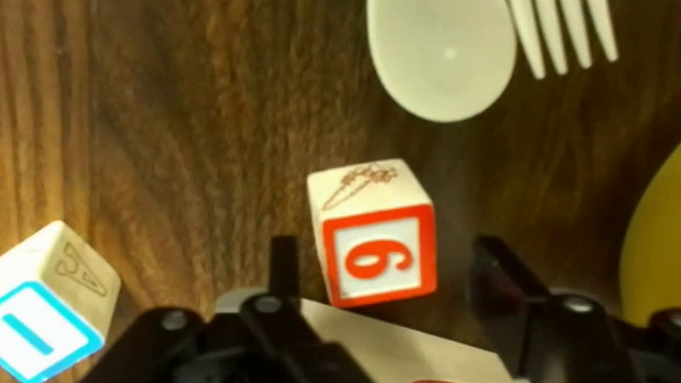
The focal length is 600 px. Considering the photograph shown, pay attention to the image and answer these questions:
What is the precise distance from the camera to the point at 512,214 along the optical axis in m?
0.20

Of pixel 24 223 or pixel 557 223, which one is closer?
pixel 24 223

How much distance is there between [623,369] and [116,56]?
137 millimetres

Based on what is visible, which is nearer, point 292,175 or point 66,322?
point 66,322

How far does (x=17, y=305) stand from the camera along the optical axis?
5.98 inches

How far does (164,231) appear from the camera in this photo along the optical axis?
18.4cm

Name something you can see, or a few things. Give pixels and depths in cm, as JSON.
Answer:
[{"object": "pale spoon", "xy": [439, 36], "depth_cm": 16.5}]

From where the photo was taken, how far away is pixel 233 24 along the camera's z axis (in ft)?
0.53

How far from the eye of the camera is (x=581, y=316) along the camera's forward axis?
125mm

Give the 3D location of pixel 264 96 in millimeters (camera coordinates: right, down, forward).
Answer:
(-22, -27, 171)

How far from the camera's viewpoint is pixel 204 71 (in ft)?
0.54

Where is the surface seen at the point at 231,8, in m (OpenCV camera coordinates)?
(-0.029, -0.048, 0.159)

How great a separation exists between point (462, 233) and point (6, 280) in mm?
139

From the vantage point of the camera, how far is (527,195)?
200 millimetres

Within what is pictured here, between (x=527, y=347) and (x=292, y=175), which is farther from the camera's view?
(x=292, y=175)

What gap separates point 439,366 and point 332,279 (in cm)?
6.2

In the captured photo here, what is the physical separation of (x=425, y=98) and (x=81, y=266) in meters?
0.11

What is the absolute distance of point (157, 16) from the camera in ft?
0.51
